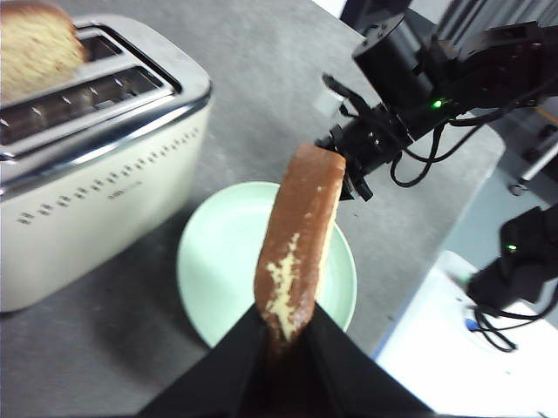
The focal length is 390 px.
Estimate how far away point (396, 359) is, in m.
0.470
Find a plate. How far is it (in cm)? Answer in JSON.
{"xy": [223, 234], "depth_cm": 49.8}
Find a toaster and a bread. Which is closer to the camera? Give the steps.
Toaster: at (99, 148), depth ≈ 28.9 cm
Bread: at (293, 256), depth ≈ 9.3 cm
Depths: 9.3 < 28.9
Closer: bread
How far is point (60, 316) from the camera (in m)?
0.382
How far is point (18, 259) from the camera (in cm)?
30.0
